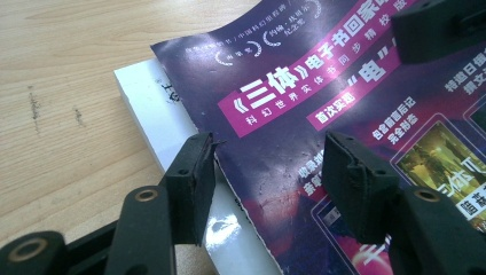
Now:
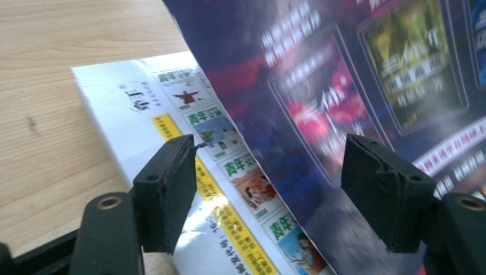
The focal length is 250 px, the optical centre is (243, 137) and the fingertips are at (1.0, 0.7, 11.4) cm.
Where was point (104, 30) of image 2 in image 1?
[141, 23]
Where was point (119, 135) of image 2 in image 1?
[156, 128]
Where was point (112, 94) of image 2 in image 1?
[149, 89]
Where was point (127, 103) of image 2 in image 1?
[163, 96]
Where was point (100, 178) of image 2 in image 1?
[138, 166]
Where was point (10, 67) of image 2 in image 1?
[60, 63]
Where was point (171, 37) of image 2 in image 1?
[204, 25]
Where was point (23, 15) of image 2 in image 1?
[70, 15]
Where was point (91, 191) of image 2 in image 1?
[130, 179]
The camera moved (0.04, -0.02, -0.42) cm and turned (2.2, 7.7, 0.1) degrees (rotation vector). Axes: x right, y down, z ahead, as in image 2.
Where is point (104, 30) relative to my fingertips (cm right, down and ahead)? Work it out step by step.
In image 1: (141, 23)
Lens distortion: small
Without the rotation = (141, 23) rotated by (-2.2, -7.7, -0.1) degrees = (101, 27)
Disparity in x = 101 - 104 = -3 px, too small to triangulate
Estimated depth ≈ 19.9 cm
Right of the camera ≈ -11.2 cm
Down from the camera ≈ -8.7 cm
From the fingertips = (right, down, depth) - fingertips = (-11.2, -8.7, 19.9) - (1.0, 0.7, 11.4) = (-12.2, -9.4, 8.5) cm
Between the fingers? no
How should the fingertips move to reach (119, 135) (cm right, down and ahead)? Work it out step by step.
In image 1: (156, 128)
Lens distortion: small
Without the rotation = (156, 128) rotated by (-2.2, -7.7, -0.1) degrees = (116, 138)
Disparity in x = 116 - 119 = -3 px, too small to triangulate
Estimated depth ≈ 12.1 cm
Right of the camera = (x - centre x) · depth / focal length = (119 - 243) · 12.1 / 250 = -6.0 cm
Down from the camera = (y - centre y) · depth / focal length = (135 - 137) · 12.1 / 250 = -0.1 cm
From the fingertips = (right, down, depth) - fingertips = (-6.0, -0.1, 12.1) - (1.0, 0.7, 11.4) = (-7.0, -0.8, 0.7) cm
Between the fingers? no
